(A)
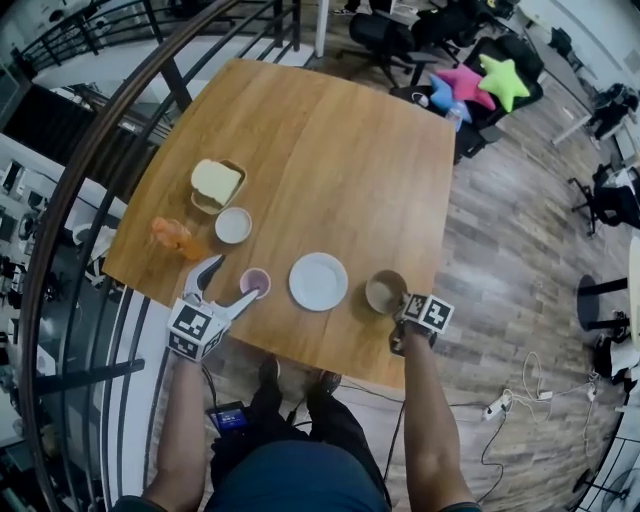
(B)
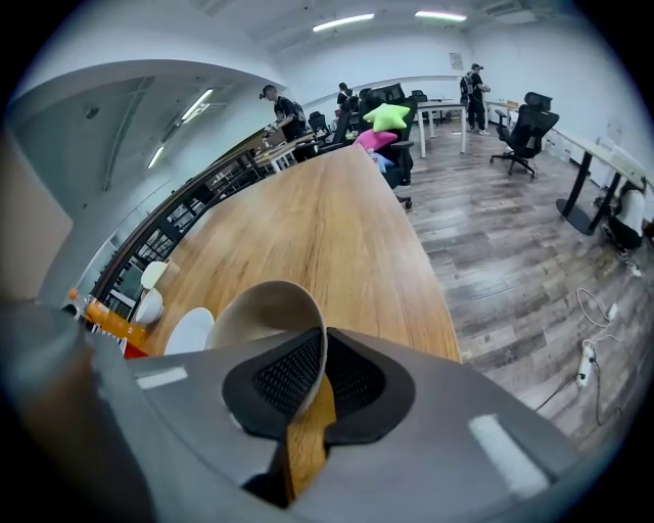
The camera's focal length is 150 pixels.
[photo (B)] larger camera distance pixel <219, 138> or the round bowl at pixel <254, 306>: pixel <219, 138>
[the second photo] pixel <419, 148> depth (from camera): 2.3 m
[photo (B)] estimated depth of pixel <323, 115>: 3.8 m
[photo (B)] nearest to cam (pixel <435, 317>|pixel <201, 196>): pixel <435, 317>
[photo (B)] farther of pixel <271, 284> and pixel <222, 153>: pixel <222, 153>
